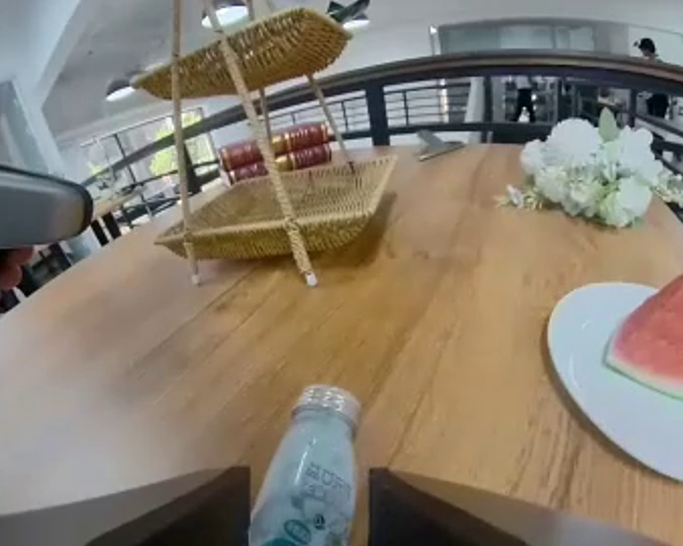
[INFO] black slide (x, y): Can't see any black slide.
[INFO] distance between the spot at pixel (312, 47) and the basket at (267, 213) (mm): 227
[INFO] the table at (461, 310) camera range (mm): 215
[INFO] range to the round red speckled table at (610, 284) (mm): Not found.
